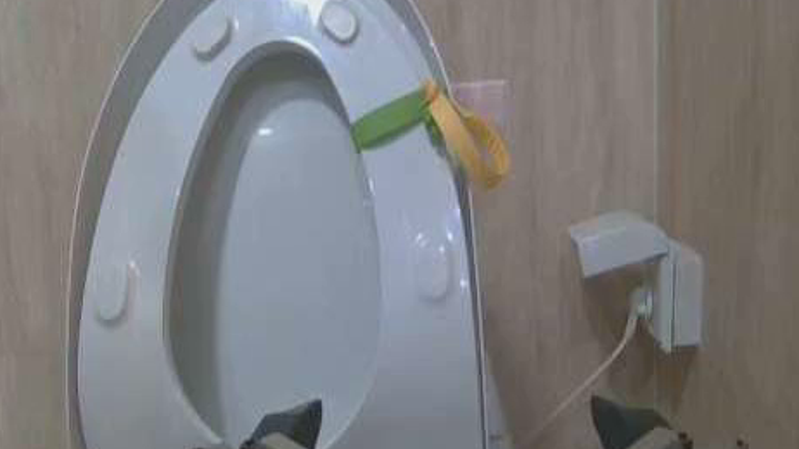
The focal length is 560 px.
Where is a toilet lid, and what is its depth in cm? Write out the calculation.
Pixel: (265, 266)
Edges: (74, 241), (466, 203)
Span in pixels = √((466 - 74)² + (241 - 203)²) = 394 px
Real span ≈ 38.4 cm
Depth = focal length × real span / span in pixels = 560 × 38.4 / 394 = 54.6 cm
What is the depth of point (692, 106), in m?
0.73
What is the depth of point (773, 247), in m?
0.56
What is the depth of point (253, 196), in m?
0.59
